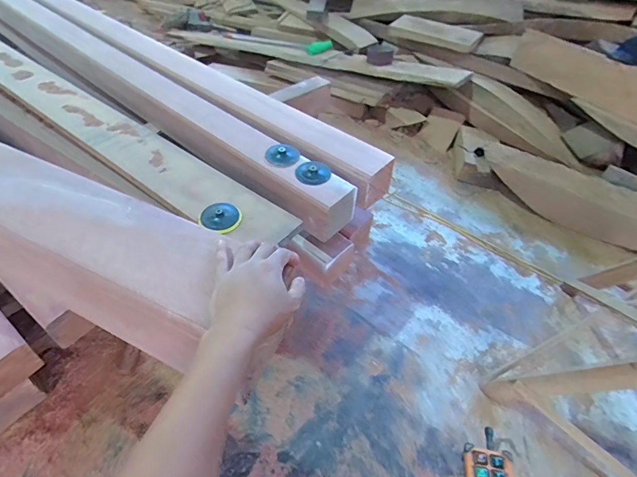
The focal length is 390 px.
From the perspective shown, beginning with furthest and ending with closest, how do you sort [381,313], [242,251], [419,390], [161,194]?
[381,313] > [419,390] > [161,194] > [242,251]

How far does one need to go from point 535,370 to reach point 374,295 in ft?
2.417

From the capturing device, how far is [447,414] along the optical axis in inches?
64.45

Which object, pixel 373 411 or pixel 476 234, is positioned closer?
pixel 373 411

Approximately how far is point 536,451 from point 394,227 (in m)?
1.296

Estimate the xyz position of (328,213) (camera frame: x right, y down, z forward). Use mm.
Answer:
(30, -87, 1404)

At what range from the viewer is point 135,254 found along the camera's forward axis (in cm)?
52.5

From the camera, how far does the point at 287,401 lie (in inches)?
64.23

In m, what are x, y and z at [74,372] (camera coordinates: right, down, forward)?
(-1.092, 0.601, 1.643)

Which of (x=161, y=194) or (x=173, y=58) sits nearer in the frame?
(x=161, y=194)

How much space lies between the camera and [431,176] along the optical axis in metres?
2.828

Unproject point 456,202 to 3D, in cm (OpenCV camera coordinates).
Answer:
(88.9, -23.3, 266.0)

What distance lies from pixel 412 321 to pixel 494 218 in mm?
1047

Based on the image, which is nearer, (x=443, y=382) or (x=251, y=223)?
(x=251, y=223)

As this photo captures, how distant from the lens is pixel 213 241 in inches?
21.47

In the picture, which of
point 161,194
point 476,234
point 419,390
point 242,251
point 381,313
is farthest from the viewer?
point 476,234

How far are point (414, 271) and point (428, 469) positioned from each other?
3.224 ft

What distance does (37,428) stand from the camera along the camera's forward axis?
147.8cm

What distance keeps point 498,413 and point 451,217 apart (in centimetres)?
122.7

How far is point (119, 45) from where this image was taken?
2182 millimetres

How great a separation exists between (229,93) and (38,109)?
0.963 metres

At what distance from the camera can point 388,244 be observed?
2341mm

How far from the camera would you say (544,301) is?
6.904 feet
